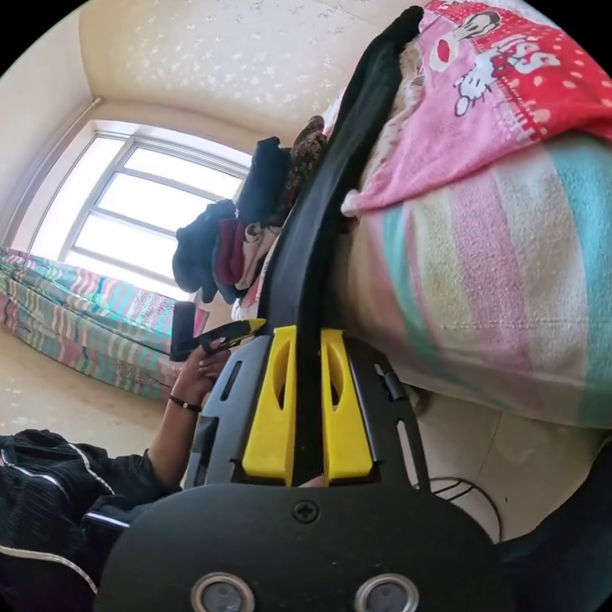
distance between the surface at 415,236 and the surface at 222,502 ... 13 cm
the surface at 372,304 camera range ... 15 cm
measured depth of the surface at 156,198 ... 155 cm
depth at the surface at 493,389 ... 9 cm
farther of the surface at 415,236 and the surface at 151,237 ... the surface at 151,237
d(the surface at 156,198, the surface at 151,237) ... 36 cm
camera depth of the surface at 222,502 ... 4 cm
